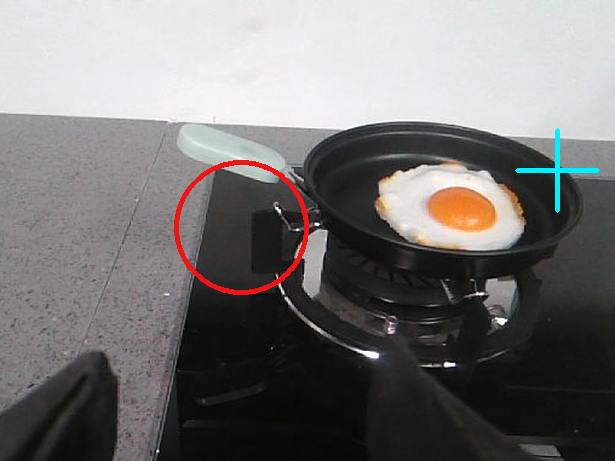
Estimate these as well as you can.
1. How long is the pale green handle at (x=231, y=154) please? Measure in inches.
2.7 inches
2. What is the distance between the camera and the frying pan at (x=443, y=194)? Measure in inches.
14.5 inches
